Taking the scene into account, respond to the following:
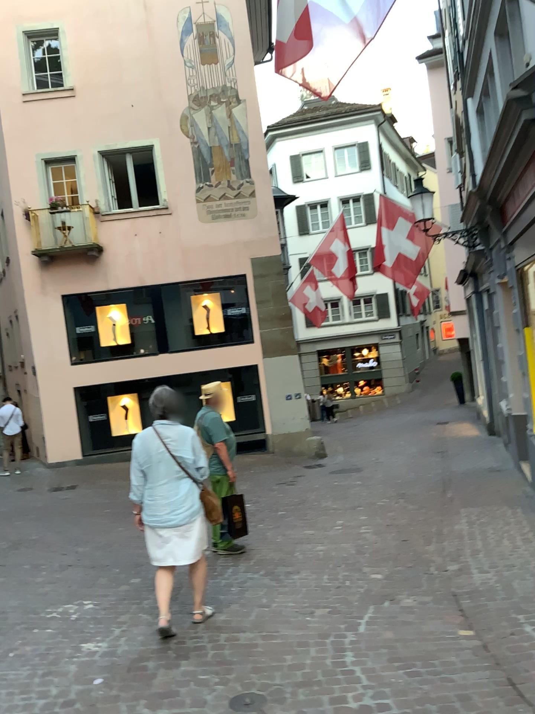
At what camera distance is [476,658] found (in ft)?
10.5

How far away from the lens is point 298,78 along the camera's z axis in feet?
14.6

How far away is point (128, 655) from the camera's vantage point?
3.58 m

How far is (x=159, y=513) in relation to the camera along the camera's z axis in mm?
3928

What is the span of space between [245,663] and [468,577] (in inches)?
78.7

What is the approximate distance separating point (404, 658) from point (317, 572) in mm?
1605

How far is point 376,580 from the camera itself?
460cm

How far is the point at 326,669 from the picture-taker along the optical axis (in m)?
3.22

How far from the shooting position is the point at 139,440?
13.0 ft

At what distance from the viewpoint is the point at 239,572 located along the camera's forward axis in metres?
4.88

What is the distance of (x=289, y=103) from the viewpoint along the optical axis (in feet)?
15.6

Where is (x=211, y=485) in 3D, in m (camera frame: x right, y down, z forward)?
(-0.38, 0.96, 4.20)

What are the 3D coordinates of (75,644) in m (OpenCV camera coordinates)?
(-1.22, 1.88, 3.80)

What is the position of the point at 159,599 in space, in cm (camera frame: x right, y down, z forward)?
(-70, 163, 388)
